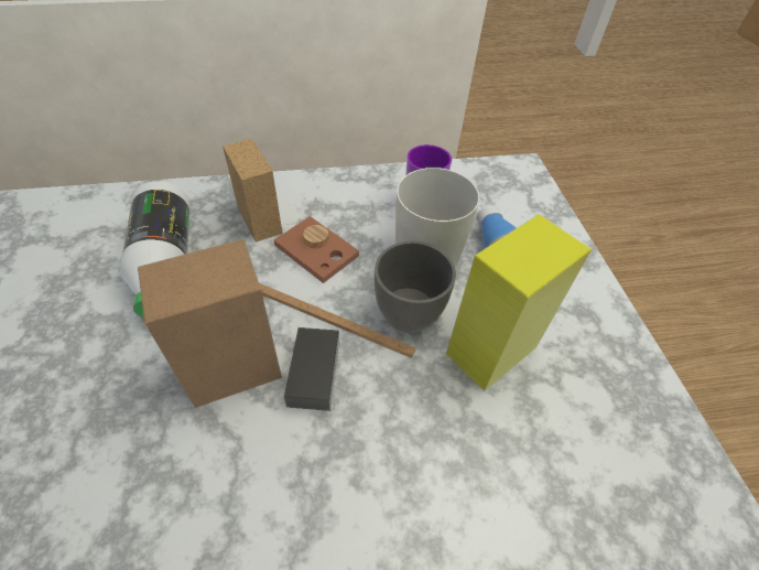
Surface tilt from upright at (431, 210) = 4°
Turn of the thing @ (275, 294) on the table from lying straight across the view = 25°
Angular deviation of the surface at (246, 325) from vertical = 0°
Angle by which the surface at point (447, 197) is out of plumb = 2°
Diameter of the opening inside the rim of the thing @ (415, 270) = 74 millimetres
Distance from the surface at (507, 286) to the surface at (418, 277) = 171 millimetres
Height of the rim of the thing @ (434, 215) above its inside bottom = 95 millimetres
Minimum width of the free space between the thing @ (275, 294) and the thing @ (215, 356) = 39 millimetres
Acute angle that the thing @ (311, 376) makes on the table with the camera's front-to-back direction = 0°
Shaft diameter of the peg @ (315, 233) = 30 millimetres
